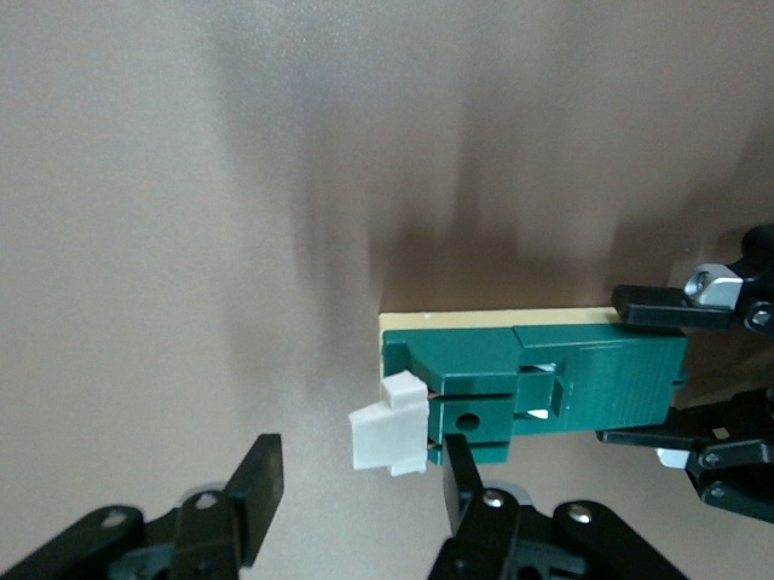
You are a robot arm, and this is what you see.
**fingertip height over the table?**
The drop is 5.3 centimeters.

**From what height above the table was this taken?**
It's 18.0 centimeters up.

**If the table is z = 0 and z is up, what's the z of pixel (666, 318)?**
It's 3.0 centimeters up.

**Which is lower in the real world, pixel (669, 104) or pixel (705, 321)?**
It's pixel (669, 104).

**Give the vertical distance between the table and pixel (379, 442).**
It's 5.4 centimeters up.

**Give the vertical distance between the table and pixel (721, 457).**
It's 3.8 centimeters up.

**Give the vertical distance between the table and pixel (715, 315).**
Its height is 3.3 centimeters.

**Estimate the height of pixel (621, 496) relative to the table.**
Its height is 0.0 centimeters.

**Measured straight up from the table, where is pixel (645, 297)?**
It's 2.4 centimeters up.

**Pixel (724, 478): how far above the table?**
Its height is 3.7 centimeters.

